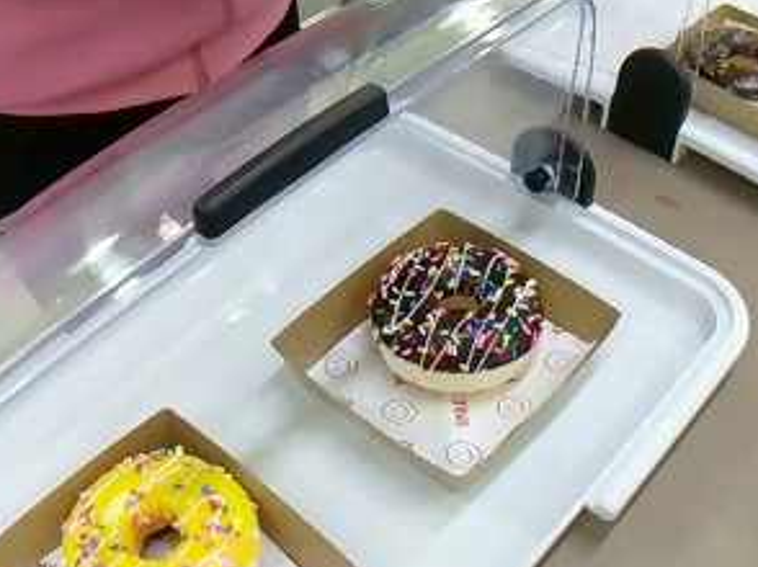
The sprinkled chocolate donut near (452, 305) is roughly 9 cm across.
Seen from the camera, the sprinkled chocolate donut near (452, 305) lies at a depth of 49 cm.
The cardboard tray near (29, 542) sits 43 cm from the camera.
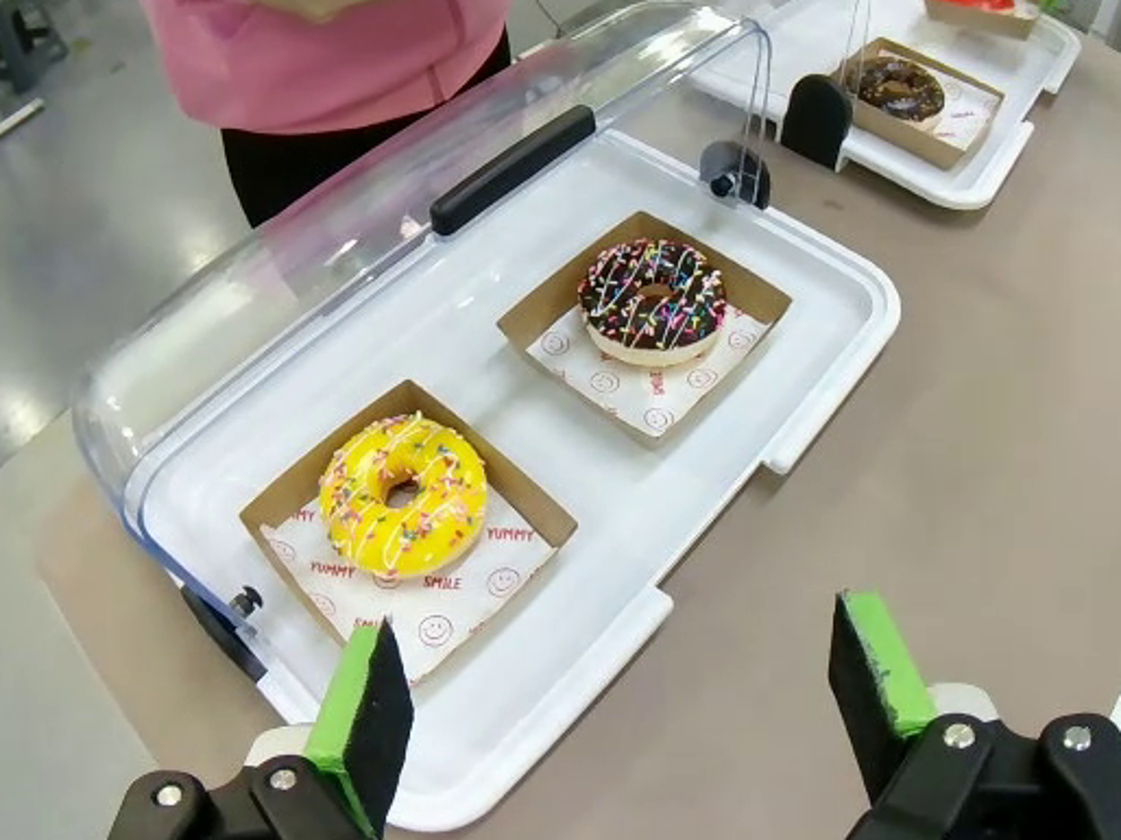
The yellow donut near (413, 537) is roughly 9 cm across.
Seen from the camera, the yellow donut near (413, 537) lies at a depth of 40 cm.
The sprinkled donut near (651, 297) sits 48 cm from the camera.
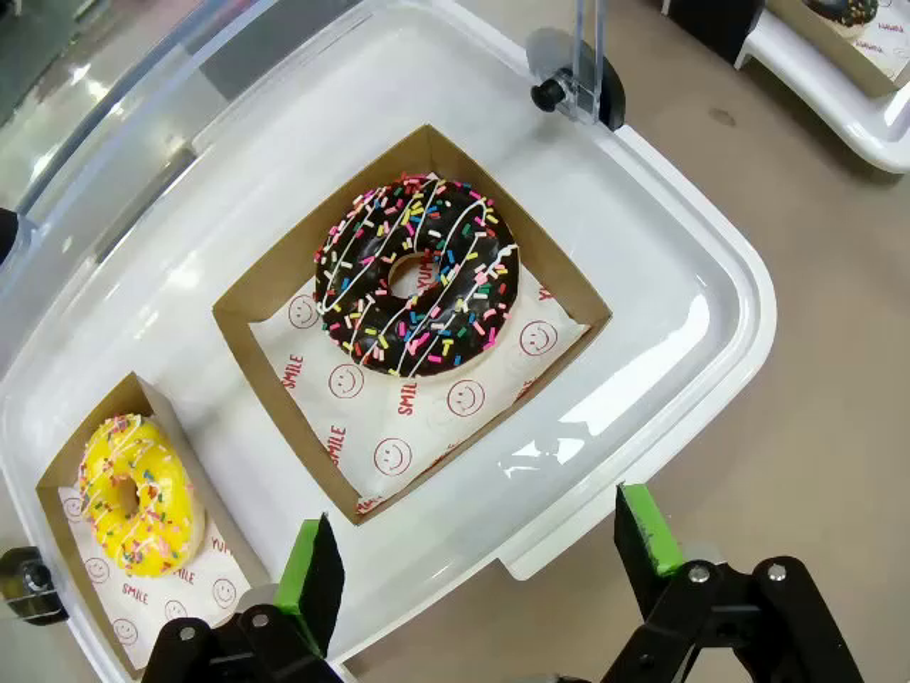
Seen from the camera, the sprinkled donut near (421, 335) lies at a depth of 21 cm.
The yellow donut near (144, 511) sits 23 cm from the camera.
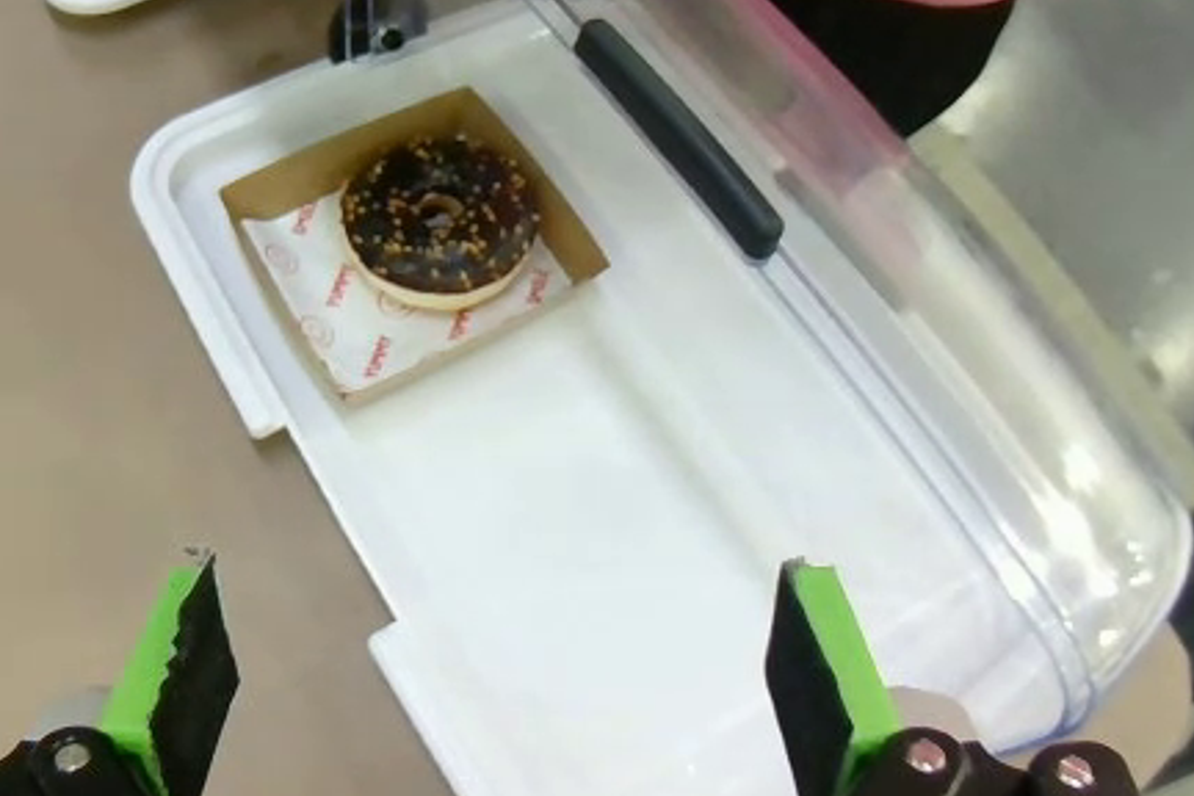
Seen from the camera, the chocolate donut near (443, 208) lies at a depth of 48 cm.
